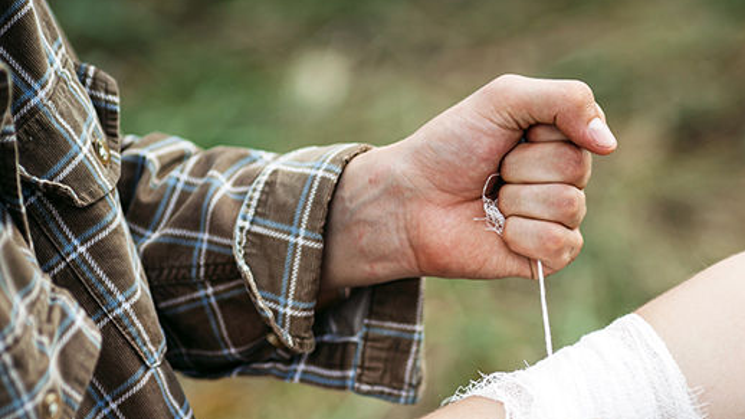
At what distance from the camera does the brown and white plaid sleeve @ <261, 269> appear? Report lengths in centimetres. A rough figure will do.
80

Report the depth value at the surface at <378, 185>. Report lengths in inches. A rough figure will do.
32

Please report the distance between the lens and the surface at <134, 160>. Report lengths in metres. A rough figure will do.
0.81

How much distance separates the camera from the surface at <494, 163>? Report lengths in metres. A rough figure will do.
0.80

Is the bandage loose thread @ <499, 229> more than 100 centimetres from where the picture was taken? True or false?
false

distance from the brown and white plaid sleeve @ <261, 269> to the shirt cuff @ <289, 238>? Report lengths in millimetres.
20

